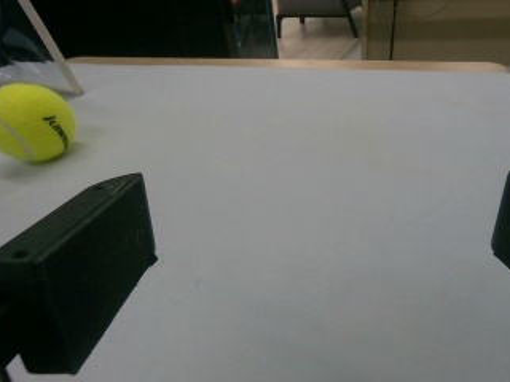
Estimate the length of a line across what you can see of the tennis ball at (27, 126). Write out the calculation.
True span ≈ 6.4 cm
Opposite edges: (27, 85), (27, 161)
Span in pixels = 161 - 85 = 76 px
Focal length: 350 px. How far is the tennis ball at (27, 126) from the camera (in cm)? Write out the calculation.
Distance from the camera = focal length × true span / span in pixels = 350 × 6.4 / 76 = 29.5 cm
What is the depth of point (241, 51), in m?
1.74
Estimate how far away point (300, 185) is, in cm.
24.1
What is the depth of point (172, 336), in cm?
15.8
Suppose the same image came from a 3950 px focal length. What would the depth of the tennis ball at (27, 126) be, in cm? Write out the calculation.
Distance from the camera = focal length × true span / span in pixels = 3950 × 6.4 / 76 = 332.6 cm
